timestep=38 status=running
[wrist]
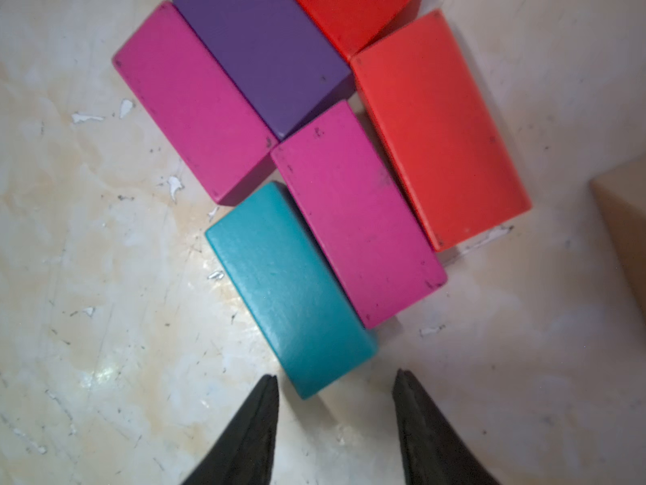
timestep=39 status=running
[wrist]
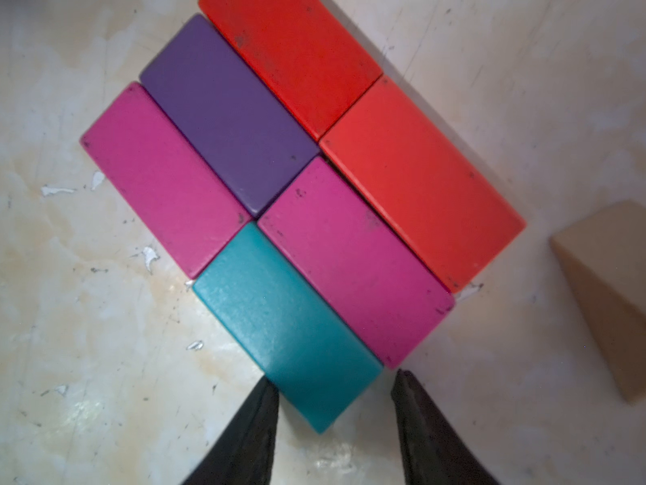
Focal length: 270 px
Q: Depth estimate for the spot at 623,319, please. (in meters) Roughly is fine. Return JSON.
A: {"value_m": 0.07}
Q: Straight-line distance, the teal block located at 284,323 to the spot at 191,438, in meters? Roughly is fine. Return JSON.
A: {"value_m": 0.06}
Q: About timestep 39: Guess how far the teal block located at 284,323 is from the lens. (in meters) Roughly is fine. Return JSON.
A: {"value_m": 0.09}
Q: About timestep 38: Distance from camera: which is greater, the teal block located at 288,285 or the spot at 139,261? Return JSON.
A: {"value": "spot at 139,261"}
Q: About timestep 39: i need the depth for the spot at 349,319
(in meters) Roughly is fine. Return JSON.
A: {"value_m": 0.08}
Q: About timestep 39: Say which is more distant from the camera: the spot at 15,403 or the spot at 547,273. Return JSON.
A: {"value": "spot at 15,403"}
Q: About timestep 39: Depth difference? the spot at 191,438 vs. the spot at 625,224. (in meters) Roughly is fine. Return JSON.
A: {"value_m": 0.03}
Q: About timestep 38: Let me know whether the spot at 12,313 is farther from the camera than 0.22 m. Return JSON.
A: {"value": false}
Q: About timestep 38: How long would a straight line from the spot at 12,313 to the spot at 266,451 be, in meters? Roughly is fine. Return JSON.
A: {"value_m": 0.13}
